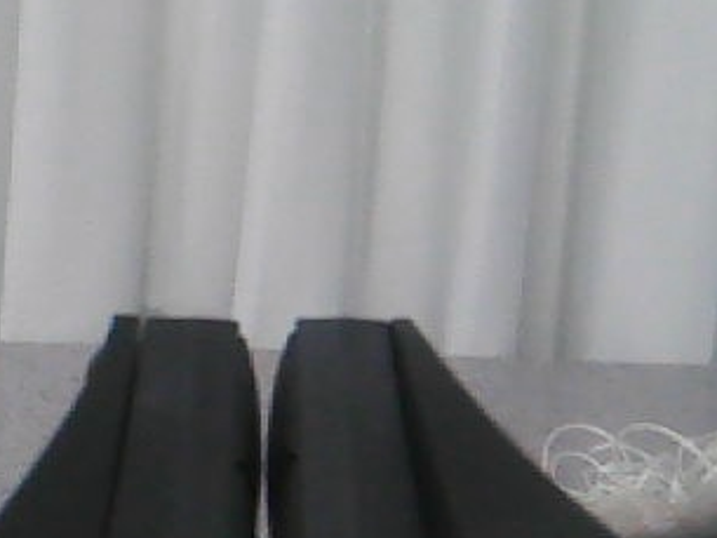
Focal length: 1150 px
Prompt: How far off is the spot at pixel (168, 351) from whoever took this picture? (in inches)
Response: 4.2

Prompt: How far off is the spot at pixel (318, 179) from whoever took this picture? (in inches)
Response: 29.2

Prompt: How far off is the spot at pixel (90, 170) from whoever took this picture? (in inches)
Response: 28.2

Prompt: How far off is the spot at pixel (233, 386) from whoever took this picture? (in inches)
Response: 4.0

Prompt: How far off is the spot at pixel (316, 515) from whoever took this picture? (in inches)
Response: 3.5

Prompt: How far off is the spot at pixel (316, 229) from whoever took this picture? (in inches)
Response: 29.6

